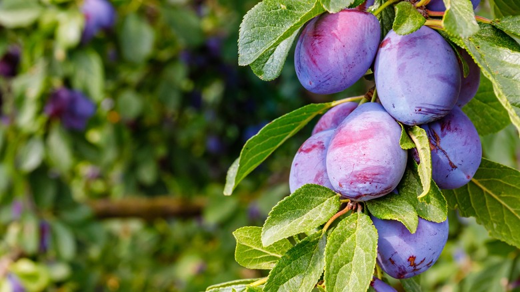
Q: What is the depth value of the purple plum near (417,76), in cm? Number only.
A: 34.9
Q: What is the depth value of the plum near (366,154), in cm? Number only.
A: 34.7
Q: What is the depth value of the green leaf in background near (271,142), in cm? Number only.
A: 40.5
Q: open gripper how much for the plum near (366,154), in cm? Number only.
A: 3.5
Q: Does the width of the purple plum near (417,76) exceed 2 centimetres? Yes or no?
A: yes
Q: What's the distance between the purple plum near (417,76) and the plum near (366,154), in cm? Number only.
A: 4.2
